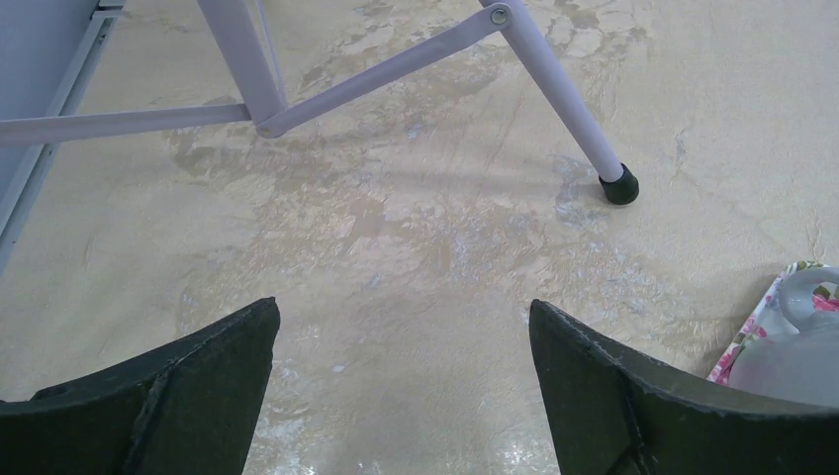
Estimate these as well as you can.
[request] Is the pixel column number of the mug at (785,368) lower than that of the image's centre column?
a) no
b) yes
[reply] a
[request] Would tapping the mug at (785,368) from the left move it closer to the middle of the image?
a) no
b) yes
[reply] a
